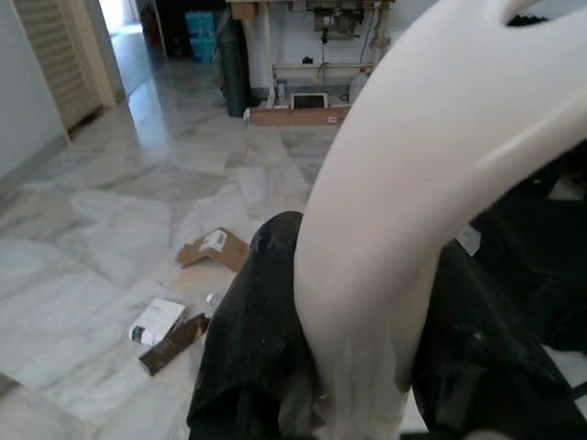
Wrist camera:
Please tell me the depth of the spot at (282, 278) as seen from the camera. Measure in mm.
64 millimeters.
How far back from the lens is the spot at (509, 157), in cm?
5.3 centimeters.
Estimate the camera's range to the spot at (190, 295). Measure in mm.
1121 millimeters.
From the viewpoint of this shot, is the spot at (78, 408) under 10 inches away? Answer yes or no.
No.
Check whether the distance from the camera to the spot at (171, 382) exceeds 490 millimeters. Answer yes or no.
Yes.
